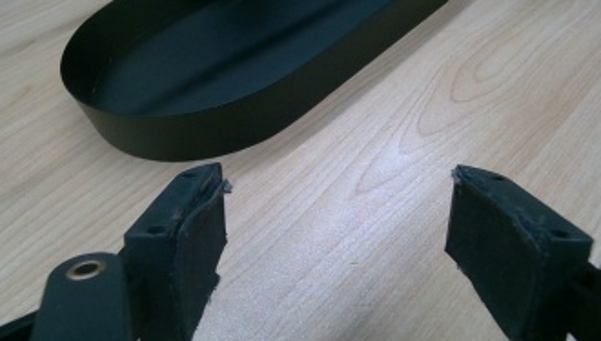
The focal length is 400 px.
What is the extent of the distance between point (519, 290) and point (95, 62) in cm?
25.9

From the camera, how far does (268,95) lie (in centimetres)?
18.5

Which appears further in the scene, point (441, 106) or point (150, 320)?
point (441, 106)

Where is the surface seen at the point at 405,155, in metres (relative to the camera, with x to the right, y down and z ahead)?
(0.049, -0.007, 0.184)

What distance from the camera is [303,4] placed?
0.921 feet

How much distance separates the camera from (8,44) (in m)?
0.31

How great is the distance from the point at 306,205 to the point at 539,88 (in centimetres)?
13.5

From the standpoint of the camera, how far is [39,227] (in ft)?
0.60

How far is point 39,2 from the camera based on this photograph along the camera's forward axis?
13.76 inches

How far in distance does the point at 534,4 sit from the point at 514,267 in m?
0.24

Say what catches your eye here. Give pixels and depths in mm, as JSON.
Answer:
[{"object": "black tray", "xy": [215, 123], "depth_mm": 183}]

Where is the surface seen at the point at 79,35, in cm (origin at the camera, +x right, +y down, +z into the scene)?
(-13.1, -8.0, 23.3)

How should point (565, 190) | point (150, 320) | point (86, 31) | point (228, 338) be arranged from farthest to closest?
point (86, 31) → point (565, 190) → point (228, 338) → point (150, 320)

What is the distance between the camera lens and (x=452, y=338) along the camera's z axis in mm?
131

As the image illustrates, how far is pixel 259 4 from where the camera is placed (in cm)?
28.8

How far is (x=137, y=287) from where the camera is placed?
0.229ft

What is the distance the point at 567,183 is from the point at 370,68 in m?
0.12

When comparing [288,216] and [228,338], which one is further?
[288,216]
